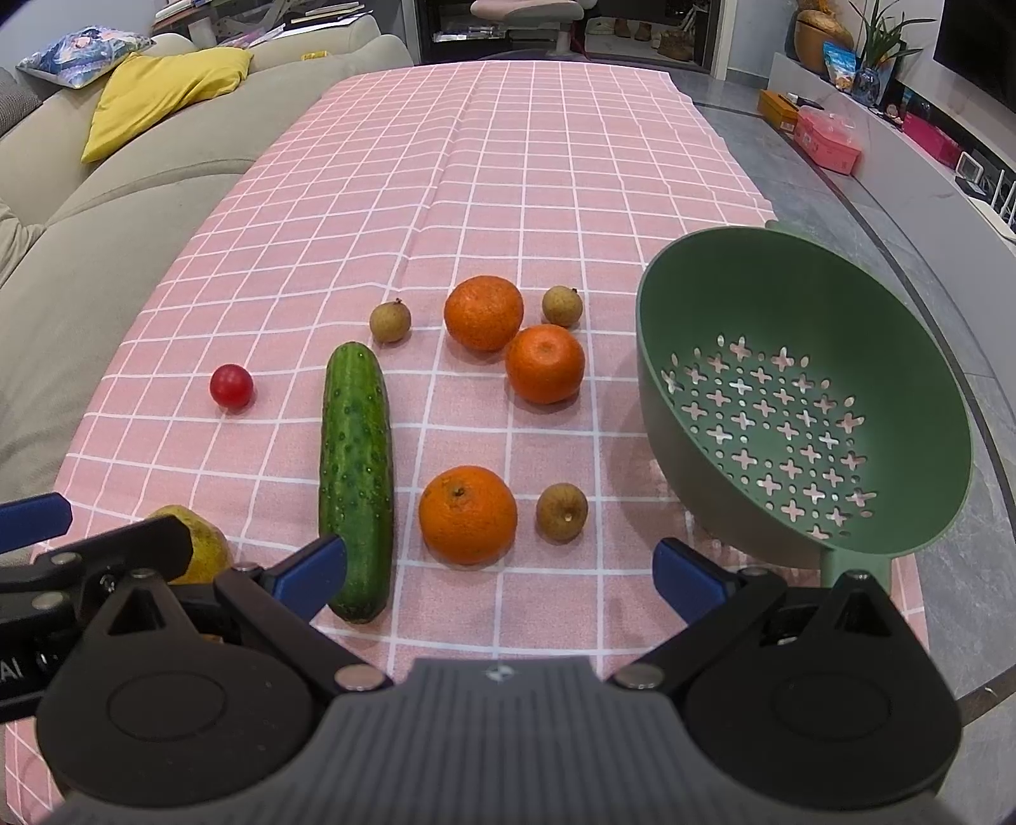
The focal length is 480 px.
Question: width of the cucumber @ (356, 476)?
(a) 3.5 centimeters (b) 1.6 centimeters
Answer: a

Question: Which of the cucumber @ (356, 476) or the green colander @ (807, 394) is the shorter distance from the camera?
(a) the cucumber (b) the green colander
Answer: a

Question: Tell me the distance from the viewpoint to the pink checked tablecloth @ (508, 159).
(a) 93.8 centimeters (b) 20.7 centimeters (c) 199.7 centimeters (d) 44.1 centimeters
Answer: d

